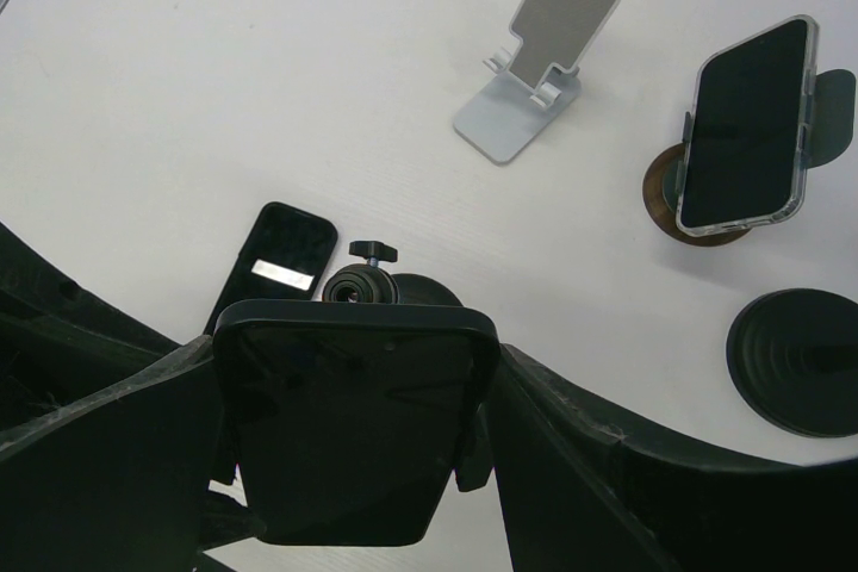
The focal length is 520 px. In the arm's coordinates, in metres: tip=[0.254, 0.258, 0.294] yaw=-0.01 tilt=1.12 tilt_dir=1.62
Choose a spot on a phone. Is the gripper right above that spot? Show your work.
Phone: at (350, 417)
Spot straight below the gripper: (354, 346)
Gap right in the image ≈ 0.000 m
Gap up in the image ≈ -0.020 m
Image right, in the arm's axes = (cos(yaw), sin(yaw)) = (cos(-0.01), sin(-0.01)) = (1.000, -0.010)
Image up, in the arm's axes = (-sin(yaw), cos(yaw)) = (0.010, 1.000)
Move = gap right × image right + gap up × image up = 0.000 × (1.000, -0.010) + (-0.020) × (0.010, 1.000) = (0.000, -0.020) m
Target = tip + move = (0.254, 0.258) + (0.000, -0.020) = (0.254, 0.238) m
Length of the move = √(0.000² + (-0.020)²) = 0.02000 m
Lined up (within 0.02 m)? 0.02000 ≥ 0.02, so no
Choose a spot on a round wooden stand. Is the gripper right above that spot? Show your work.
Round wooden stand: at (656, 186)
Spot straight below the gripper: (354, 346)
Gap right in the image ≈ 0.217 m
Gap up in the image ≈ 0.166 m
Image right, in the arm's axes = (cos(yaw), sin(yaw)) = (cos(-0.01), sin(-0.01)) = (1.000, -0.010)
Image up, in the arm's axes = (-sin(yaw), cos(yaw)) = (0.010, 1.000)
Move = gap right × image right + gap up × image up = 0.217 × (1.000, -0.010) + 0.166 × (0.010, 1.000) = (0.219, 0.164) m
Target = tip + move = (0.254, 0.258) + (0.219, 0.164) = (0.473, 0.422) m
Length of the move = √(0.219² + 0.164²) = 0.274 m
Lined up (within 0.02 m)? 0.274 ≥ 0.02, so no
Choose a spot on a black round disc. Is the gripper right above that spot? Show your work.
Black round disc: at (803, 358)
Spot straight below the gripper: (354, 346)
Gap right in the image ≈ 0.303 m
Gap up in the image ≈ 0.020 m (measured parallel to the ground, though from here the point appears below the landing spot)
Image right, in the arm's axes = (cos(yaw), sin(yaw)) = (cos(-0.01), sin(-0.01)) = (1.000, -0.010)
Image up, in the arm's axes = (-sin(yaw), cos(yaw)) = (0.010, 1.000)
Move = gap right × image right + gap up × image up = 0.303 × (1.000, -0.010) + 0.020 × (0.010, 1.000) = (0.303, 0.017) m
Target = tip + move = (0.254, 0.258) + (0.303, 0.017) = (0.557, 0.275) m
Length of the move = √(0.303² + 0.017²) = 0.303 m
Lined up (within 0.02 m)? 0.303 ≥ 0.02, so no
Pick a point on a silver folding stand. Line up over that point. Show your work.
Silver folding stand: at (529, 84)
Spot straight below the gripper: (354, 346)
Gap right in the image ≈ 0.111 m
Gap up in the image ≈ 0.243 m
Image right, in the arm's axes = (cos(yaw), sin(yaw)) = (cos(-0.01), sin(-0.01)) = (1.000, -0.010)
Image up, in the arm's axes = (-sin(yaw), cos(yaw)) = (0.010, 1.000)
Move = gap right × image right + gap up × image up = 0.111 × (1.000, -0.010) + 0.243 × (0.010, 1.000) = (0.113, 0.242) m
Target = tip + move = (0.254, 0.258) + (0.113, 0.242) = (0.367, 0.500) m
Length of the move = √(0.113² + 0.242²) = 0.267 m
Lined up to begin with (within 0.02 m)? 0.267 ≥ 0.02, so no
